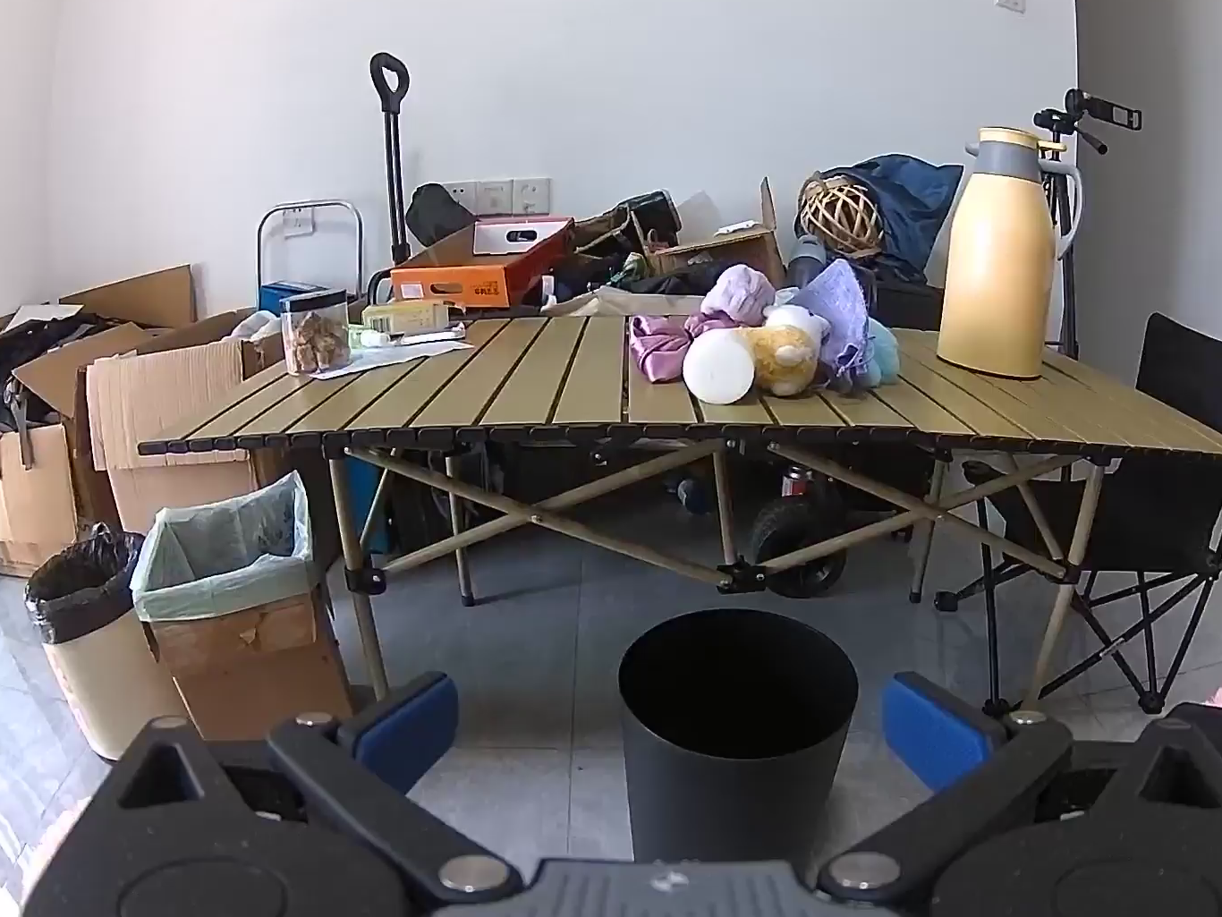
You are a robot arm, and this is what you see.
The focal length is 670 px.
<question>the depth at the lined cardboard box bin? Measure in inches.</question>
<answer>I'd estimate 22.5 inches.</answer>
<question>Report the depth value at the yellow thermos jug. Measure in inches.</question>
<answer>Maybe 26.8 inches.</answer>
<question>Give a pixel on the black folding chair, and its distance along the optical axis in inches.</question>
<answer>[1169, 498], 32.2 inches</answer>
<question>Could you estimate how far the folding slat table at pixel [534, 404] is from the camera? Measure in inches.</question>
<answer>Its depth is about 21.9 inches.</answer>
